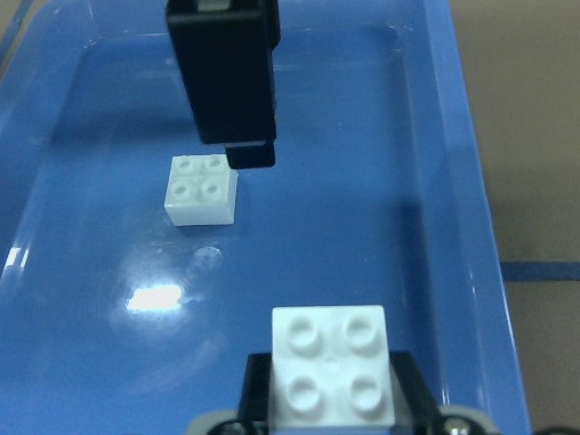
[request] how far the point at (312, 25) from the point at (255, 304)
[meters]
[reply] Estimated: 0.198 meters.
[request] Which is the closer of the two, the point at (102, 112) or the point at (122, 246)?
[reply] Looks like the point at (122, 246).
[request] does the camera sit more than 0.4 meters from the point at (255, 304)
Answer yes or no.
[reply] no
